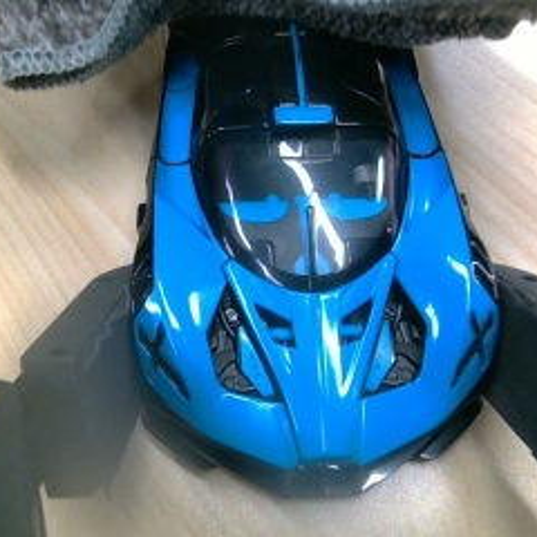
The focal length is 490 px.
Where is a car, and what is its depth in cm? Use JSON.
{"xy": [312, 278], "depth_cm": 7.8}
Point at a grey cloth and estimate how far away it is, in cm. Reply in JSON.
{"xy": [57, 39], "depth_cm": 10.1}
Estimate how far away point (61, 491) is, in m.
0.069
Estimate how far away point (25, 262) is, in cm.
11.9
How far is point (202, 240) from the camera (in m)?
0.082
